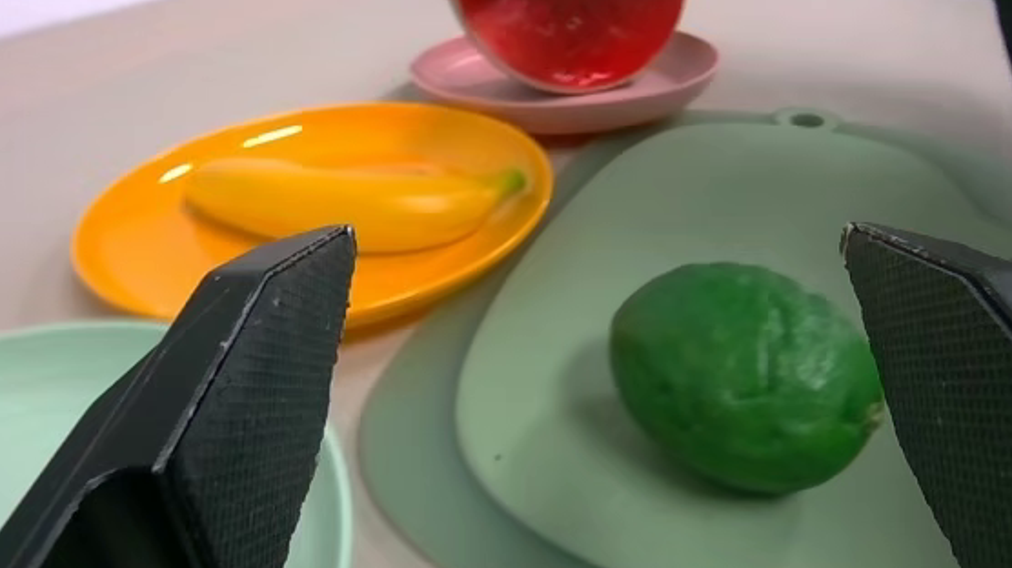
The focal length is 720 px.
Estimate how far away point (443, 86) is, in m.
0.443
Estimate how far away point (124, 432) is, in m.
0.058
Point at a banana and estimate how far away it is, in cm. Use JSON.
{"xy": [399, 212], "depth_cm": 28.6}
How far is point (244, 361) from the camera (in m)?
0.067
